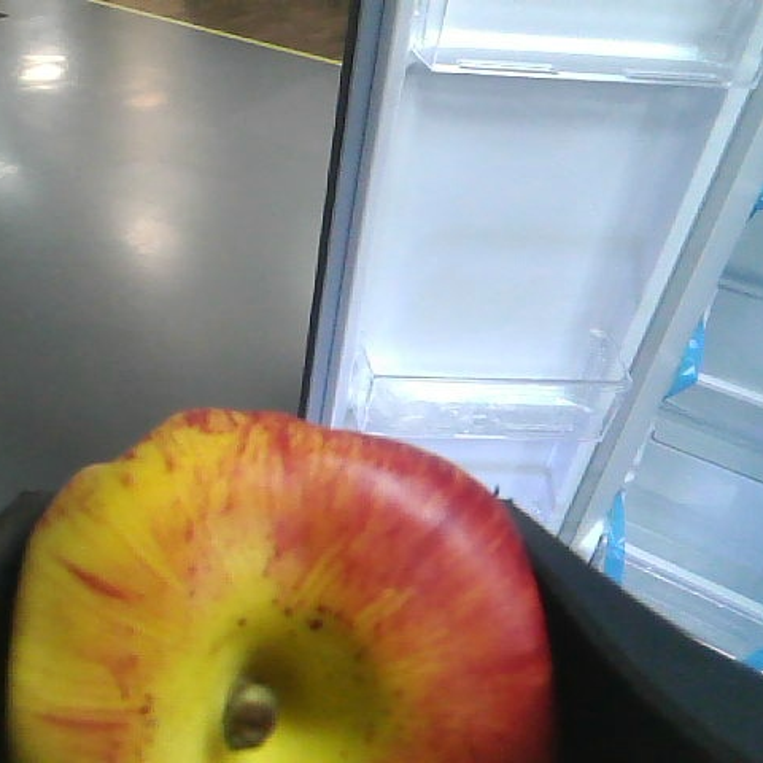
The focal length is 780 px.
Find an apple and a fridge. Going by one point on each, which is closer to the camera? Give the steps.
Apple: at (266, 587), depth ≈ 8.6 cm
Fridge: at (546, 310), depth ≈ 82.2 cm
Comparison: 8.6 < 82.2
Closer to the camera: apple
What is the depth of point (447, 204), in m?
0.741
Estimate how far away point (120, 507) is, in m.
0.087
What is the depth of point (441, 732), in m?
0.082
